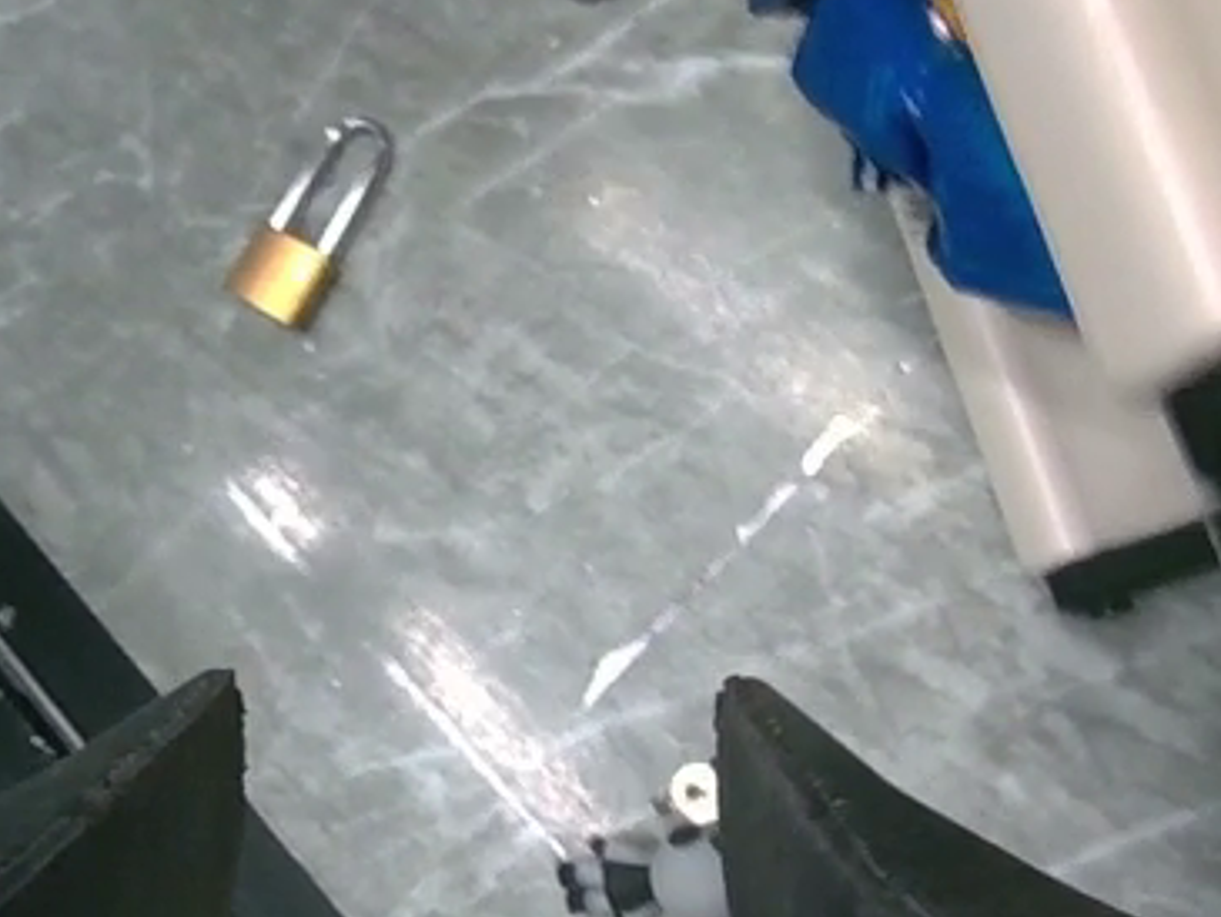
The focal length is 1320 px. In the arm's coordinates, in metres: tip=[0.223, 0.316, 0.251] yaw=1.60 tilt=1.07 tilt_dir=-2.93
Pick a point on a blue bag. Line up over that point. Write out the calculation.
Blue bag: pixel (901, 15)
Spot straight below the gripper: (787, 734)
Offset right in the picture ≈ 0.046 m
Offset up in the picture ≈ 0.146 m
Picture right, in the arm's axes = (cos(yaw), sin(yaw)) = (cos(1.60), sin(1.60)) = (-0.029, 1.000)
Picture up, in the arm's axes = (-sin(yaw), cos(yaw)) = (-1.000, -0.029)
Move = offset right · picture right + offset up · picture up = 0.046 · (-0.029, 1.000) + 0.146 · (-1.000, -0.029) = (-0.147, 0.042) m
New position = tip + move = (0.223, 0.316) + (-0.147, 0.042) = (0.076, 0.358) m
Distance to move = √((-0.147)² + 0.042²) = 0.153 m
Lined up before the move (within 0.02 m)? 0.153 ≥ 0.02, so no
